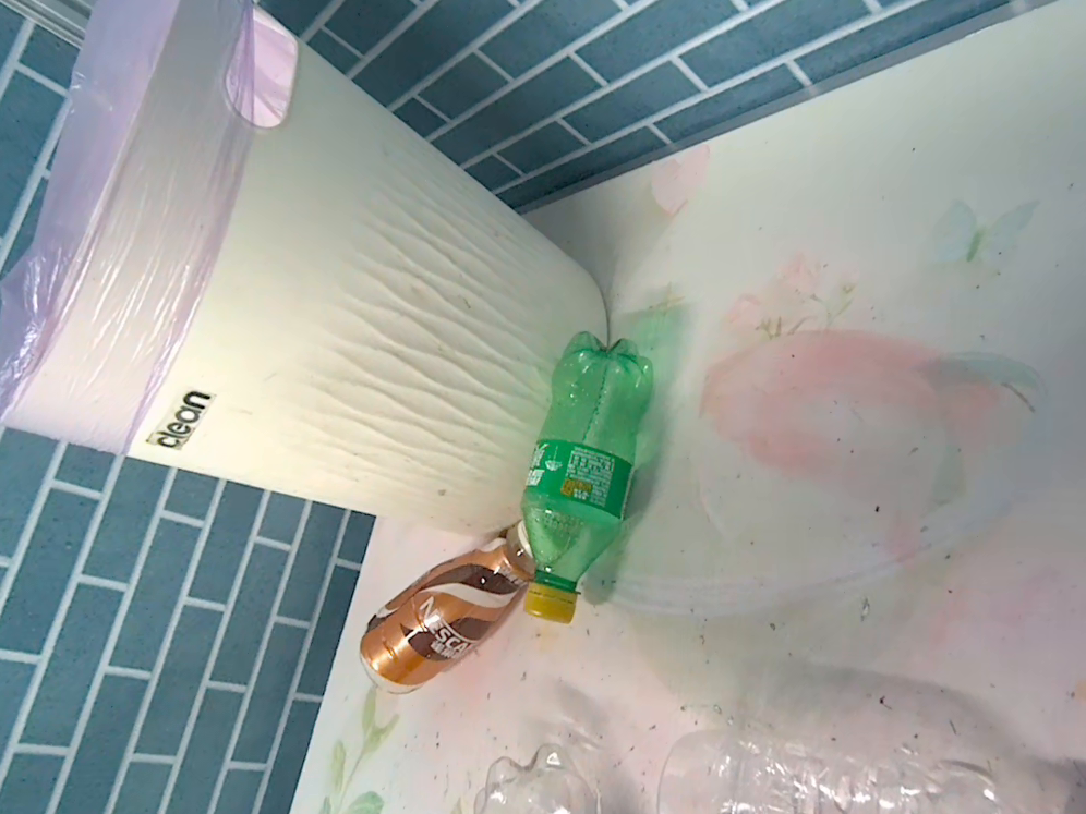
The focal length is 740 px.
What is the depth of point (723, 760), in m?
0.356
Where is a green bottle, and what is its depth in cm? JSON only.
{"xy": [574, 502], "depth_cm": 42.1}
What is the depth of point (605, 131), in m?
0.589
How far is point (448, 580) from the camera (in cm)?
49.1
